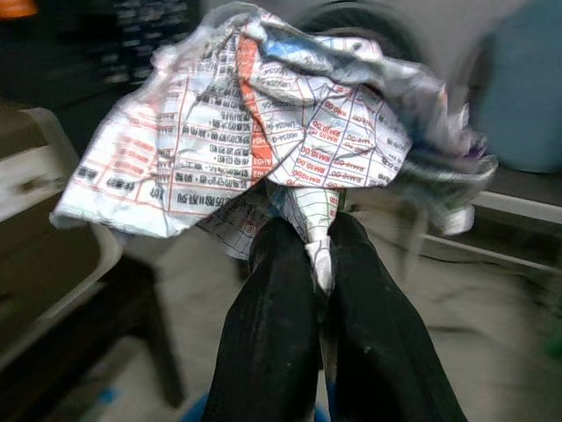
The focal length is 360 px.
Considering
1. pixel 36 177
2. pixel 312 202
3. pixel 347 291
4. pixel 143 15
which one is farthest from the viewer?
pixel 143 15

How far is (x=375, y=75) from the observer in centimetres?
9.5

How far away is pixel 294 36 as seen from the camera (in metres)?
0.099

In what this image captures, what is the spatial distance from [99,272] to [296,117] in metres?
0.415

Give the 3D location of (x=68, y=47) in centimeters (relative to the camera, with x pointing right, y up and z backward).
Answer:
(-50.4, 38.0, -85.9)

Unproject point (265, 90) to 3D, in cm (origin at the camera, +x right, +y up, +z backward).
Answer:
(-0.4, 3.0, -9.3)

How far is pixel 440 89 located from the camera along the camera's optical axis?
0.090 m

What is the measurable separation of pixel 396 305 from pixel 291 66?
6.6 cm

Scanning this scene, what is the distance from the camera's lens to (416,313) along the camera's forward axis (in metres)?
0.064

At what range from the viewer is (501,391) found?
2.777ft

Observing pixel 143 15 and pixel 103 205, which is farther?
pixel 143 15

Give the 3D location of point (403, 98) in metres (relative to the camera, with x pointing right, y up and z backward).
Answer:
(0.033, 0.029, -0.096)

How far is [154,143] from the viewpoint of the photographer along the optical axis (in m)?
0.097

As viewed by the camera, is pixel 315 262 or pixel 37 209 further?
pixel 37 209

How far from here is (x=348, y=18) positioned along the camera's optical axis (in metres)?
0.503

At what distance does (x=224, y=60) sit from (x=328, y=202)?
52 mm

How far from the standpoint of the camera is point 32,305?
0.364 m

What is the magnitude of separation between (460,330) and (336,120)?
3.452 ft

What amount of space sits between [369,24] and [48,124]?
0.426 m

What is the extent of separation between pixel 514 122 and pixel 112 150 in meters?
1.095

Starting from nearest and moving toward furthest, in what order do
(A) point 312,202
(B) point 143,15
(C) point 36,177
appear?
1. (A) point 312,202
2. (C) point 36,177
3. (B) point 143,15

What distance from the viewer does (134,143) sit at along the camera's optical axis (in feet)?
0.321
